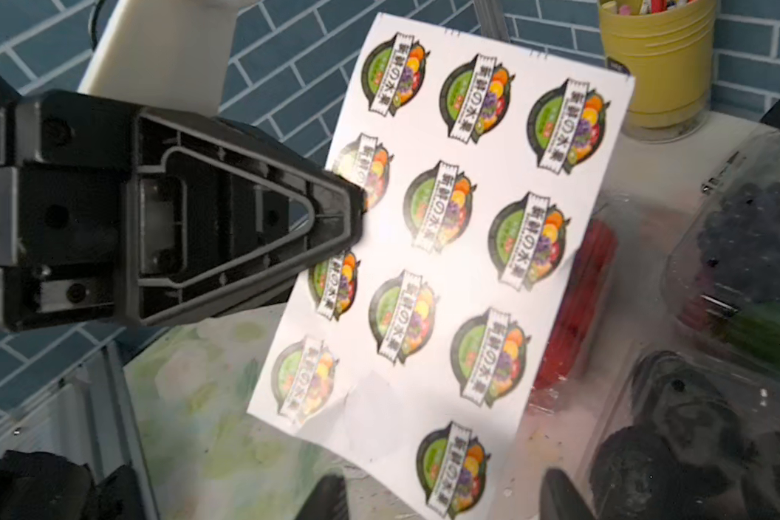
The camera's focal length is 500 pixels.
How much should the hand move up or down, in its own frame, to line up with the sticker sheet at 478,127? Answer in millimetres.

44 millimetres up.

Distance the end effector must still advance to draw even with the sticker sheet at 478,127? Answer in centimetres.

7.1 centimetres.

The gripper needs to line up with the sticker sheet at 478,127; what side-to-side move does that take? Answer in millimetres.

13 millimetres right.

